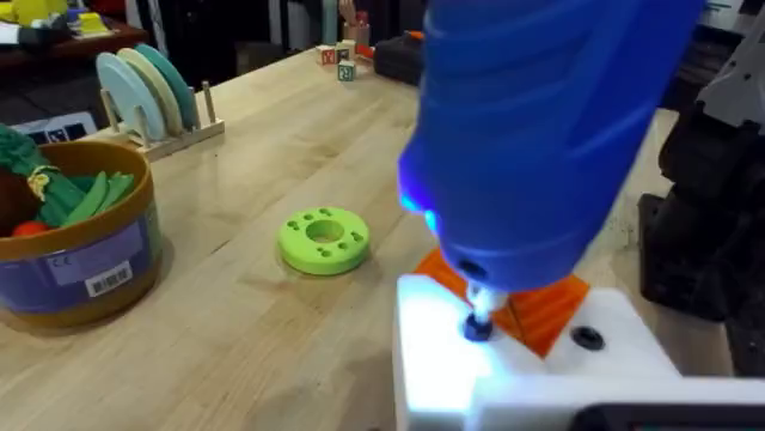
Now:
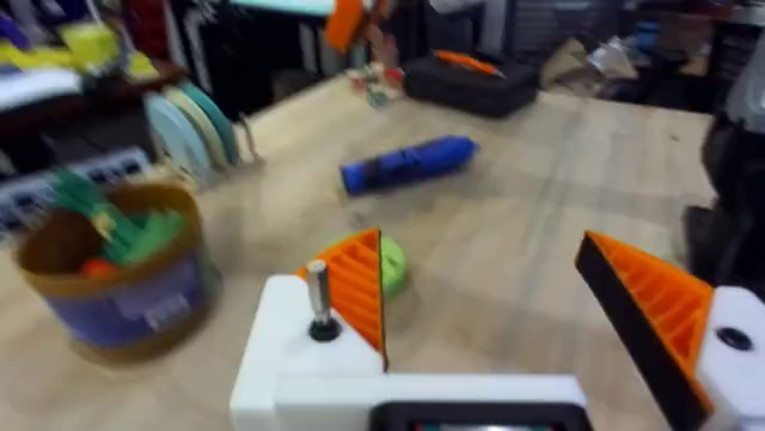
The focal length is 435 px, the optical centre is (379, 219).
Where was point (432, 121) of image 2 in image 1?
[400, 100]
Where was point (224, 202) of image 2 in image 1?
[178, 170]
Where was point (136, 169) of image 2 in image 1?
[82, 134]
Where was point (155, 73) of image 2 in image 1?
[108, 33]
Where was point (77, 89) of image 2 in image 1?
[13, 39]
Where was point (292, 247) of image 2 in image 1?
[250, 218]
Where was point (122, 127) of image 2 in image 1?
[70, 90]
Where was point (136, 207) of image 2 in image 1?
[80, 168]
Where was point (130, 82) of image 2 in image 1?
[78, 39]
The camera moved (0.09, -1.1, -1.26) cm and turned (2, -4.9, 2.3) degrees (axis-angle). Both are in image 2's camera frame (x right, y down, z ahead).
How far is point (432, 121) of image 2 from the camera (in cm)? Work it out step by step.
In image 1: (400, 100)
Lens distortion: small
With the camera's turn undone = (400, 100) rotated by (-2, 4.9, -2.3) degrees = (433, 114)
Disparity in y = 114 - 121 = -7 px, too small to triangulate
Estimated depth ~ 79.5 cm
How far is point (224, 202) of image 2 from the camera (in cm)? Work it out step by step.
In image 1: (178, 170)
Lens distortion: small
With the camera's turn undone = (178, 170) rotated by (-2, 4.9, -2.3) degrees = (221, 194)
Disparity in y = 194 - 202 = -8 px, too small to triangulate
Estimated depth ~ 57.5 cm
